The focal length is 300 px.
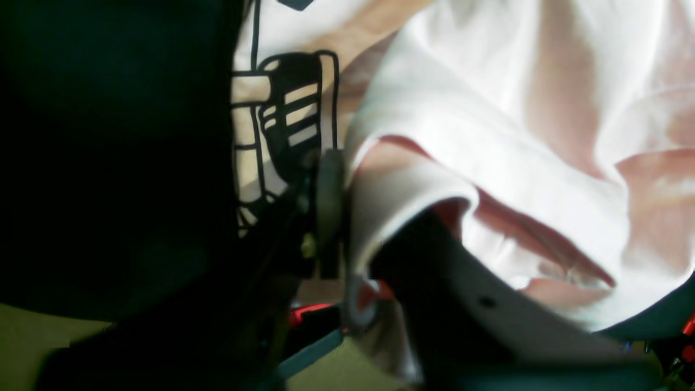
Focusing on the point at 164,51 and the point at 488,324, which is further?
the point at 164,51

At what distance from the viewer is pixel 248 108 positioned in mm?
134

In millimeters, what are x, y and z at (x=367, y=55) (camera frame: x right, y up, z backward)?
(9, 68, -145)

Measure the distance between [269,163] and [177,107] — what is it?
48mm

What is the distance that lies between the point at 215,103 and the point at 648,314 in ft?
1.442

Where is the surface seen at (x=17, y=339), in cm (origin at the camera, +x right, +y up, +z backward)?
(-18.1, -7.8, -15.9)

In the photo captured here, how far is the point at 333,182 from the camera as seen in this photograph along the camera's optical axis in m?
0.097

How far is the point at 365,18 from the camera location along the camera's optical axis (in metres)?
0.138

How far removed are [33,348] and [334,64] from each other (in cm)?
22.7

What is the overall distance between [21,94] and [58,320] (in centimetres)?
11.9

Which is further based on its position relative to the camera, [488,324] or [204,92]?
[204,92]

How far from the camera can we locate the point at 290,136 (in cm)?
15.1

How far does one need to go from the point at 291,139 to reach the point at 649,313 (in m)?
0.401

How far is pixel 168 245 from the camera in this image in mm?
160

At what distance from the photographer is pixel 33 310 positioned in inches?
6.12

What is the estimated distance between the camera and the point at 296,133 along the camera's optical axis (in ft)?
0.500

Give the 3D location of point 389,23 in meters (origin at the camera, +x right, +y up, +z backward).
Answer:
(0.019, 0.079, -0.135)

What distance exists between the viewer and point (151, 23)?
0.406 feet

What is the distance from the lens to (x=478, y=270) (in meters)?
0.065

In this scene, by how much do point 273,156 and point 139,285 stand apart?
10.6 cm

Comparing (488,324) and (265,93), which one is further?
(265,93)
